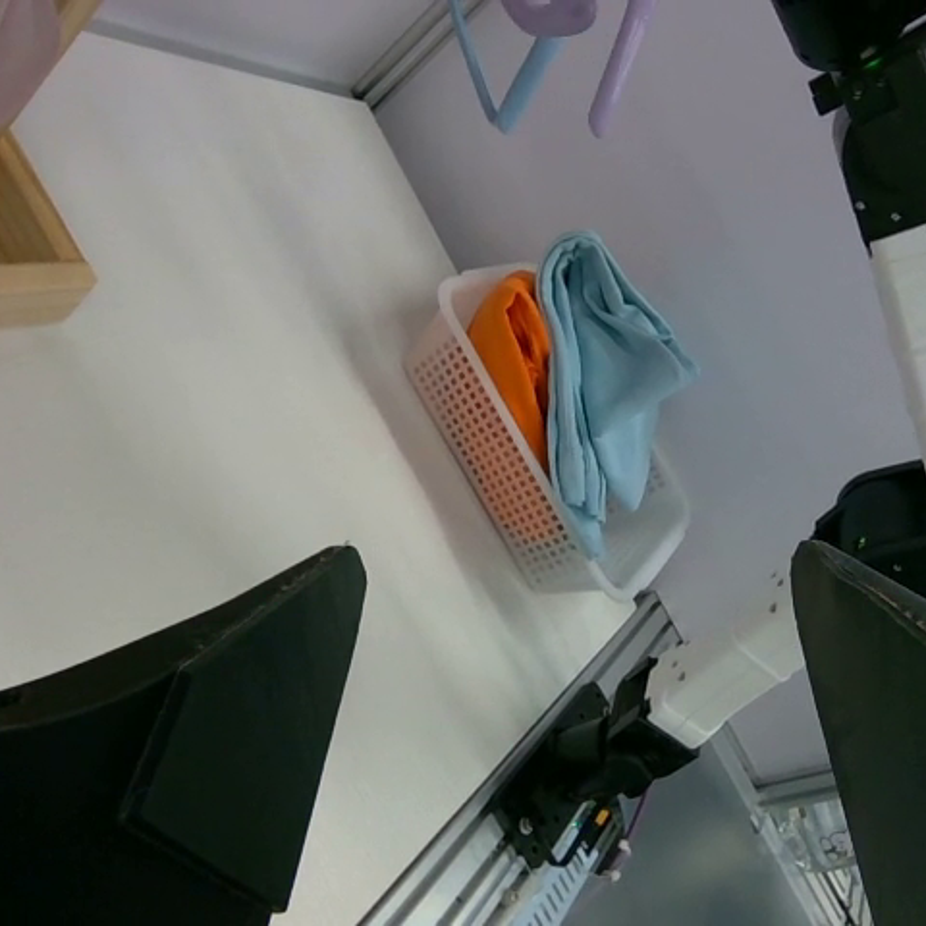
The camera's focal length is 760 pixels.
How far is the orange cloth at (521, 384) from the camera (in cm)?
68.5
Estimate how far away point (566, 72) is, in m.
0.84
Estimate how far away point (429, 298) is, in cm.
84.7
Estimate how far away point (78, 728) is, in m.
0.07
